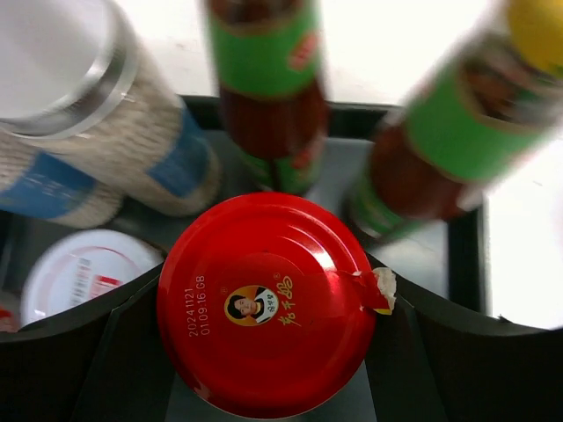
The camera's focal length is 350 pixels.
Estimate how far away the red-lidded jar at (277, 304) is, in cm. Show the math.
True size ~ 5.2 cm
Edge pixels: (158, 315), (361, 297)
Size in pixels = sqrt((361 - 158)**2 + (315 - 297)**2) = 204 px
Depth = focal length * true size / size in pixels = 350 * 5.2 / 204 = 8.9 cm
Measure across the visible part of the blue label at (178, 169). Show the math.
True size ~ 4.0 cm
Edge pixels: (167, 190), (201, 131)
Size in pixels = sqrt((201 - 167)**2 + (190 - 131)**2) = 68 px
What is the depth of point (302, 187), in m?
0.225
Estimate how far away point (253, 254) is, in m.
0.094
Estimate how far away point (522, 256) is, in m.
0.232
